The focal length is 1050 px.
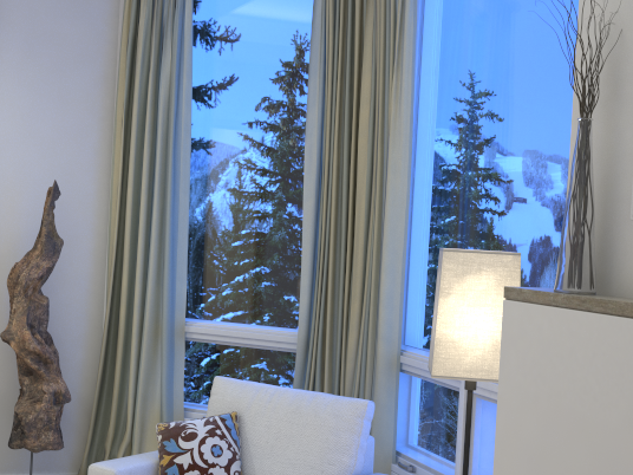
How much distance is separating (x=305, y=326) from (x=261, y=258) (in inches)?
15.7

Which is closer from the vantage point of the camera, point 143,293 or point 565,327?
point 565,327

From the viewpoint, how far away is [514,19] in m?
3.37

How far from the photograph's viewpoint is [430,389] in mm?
3637

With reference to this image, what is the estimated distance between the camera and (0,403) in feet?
14.6

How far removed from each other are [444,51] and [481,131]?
425 mm

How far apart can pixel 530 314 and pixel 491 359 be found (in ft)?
1.43

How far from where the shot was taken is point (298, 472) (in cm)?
332

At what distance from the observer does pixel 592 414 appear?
1.97 m

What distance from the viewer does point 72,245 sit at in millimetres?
4554

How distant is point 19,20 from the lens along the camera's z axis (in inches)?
175

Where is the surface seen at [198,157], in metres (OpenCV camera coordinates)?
(-0.51, -0.35, 4.53)

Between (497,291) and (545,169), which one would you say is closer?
(497,291)

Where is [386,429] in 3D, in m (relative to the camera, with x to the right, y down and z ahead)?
(0.25, 0.70, 3.82)

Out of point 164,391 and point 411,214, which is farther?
point 164,391

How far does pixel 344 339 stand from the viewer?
412cm

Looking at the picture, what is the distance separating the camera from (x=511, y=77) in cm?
337

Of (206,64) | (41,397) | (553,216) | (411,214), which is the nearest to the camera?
(553,216)

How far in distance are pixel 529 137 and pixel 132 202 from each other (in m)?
1.89

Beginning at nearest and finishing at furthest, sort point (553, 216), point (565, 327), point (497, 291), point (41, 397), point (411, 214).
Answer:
1. point (565, 327)
2. point (497, 291)
3. point (553, 216)
4. point (411, 214)
5. point (41, 397)

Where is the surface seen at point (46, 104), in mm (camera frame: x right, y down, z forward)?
(-1178, -581, 4500)

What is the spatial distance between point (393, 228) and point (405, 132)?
13.7 inches

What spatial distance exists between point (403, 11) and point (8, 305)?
2.08 m
